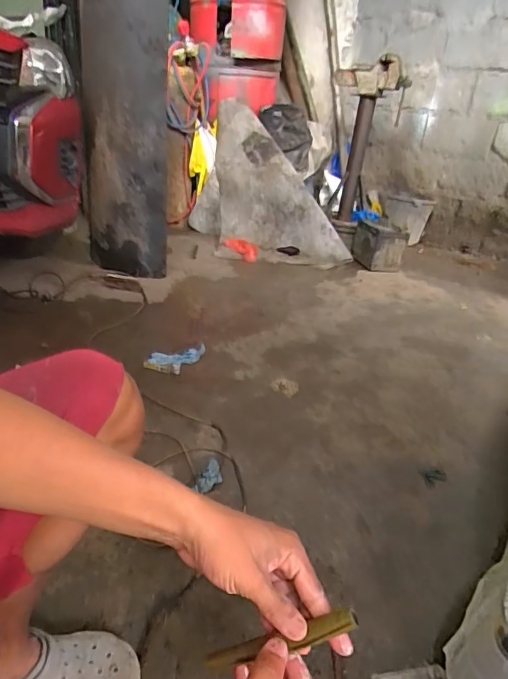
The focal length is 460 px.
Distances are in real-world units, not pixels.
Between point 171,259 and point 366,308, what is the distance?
1.017 meters

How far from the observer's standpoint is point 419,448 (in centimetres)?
123.1

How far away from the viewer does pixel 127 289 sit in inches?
79.44

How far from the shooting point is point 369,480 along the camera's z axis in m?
1.067

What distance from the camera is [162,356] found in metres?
1.529

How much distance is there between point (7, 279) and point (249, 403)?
1239 millimetres

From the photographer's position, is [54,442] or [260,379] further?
[260,379]

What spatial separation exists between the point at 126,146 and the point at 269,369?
1087 mm

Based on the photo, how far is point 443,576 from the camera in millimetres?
884

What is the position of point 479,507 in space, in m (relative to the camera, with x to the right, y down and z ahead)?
(0.520, 0.403, 1.066)

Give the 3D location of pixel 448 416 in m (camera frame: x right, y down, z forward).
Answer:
(0.559, 0.243, 1.365)

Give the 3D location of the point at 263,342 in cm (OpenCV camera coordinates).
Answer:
(3.1, 3.3, 176.2)

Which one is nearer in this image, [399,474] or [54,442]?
[54,442]

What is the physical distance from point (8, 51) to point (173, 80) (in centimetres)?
120.2

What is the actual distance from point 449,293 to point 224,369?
137.5 centimetres

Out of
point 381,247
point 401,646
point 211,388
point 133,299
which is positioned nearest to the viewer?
point 401,646

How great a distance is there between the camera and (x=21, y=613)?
56.5 cm

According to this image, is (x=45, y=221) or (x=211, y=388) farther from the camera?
(x=45, y=221)

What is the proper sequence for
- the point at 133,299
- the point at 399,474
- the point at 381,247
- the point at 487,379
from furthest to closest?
1. the point at 381,247
2. the point at 133,299
3. the point at 487,379
4. the point at 399,474

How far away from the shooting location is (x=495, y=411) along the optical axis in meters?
1.443

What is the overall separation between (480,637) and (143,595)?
1.735ft

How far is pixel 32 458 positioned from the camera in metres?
0.345

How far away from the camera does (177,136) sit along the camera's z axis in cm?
272.3
